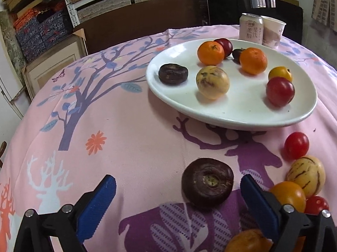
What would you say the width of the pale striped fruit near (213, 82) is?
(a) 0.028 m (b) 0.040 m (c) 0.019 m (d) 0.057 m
b
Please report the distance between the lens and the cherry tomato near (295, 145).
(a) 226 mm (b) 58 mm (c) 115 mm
c
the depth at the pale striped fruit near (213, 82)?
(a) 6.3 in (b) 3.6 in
a
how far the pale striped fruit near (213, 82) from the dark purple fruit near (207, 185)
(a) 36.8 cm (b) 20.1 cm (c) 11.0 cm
c
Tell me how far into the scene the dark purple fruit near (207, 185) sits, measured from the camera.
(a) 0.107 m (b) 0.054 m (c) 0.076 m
a
